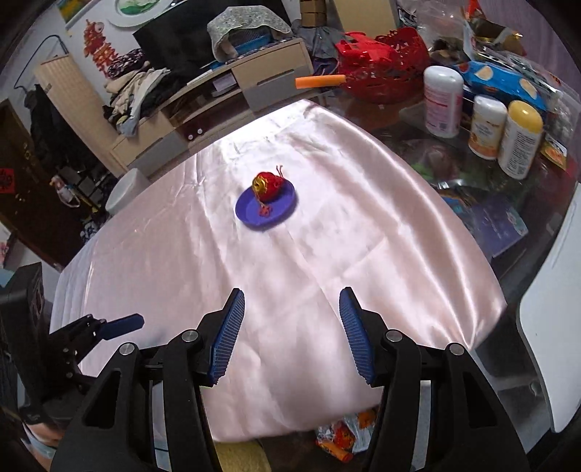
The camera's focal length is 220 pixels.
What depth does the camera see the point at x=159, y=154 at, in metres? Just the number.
1.274
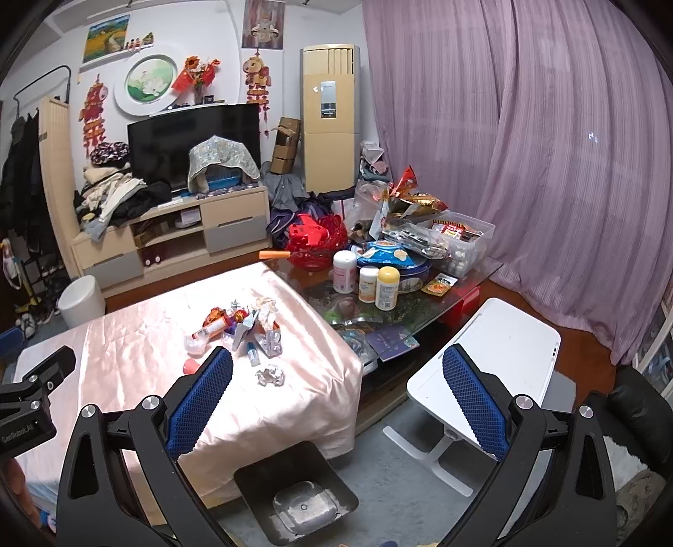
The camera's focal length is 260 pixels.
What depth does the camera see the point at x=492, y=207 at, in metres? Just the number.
1.381
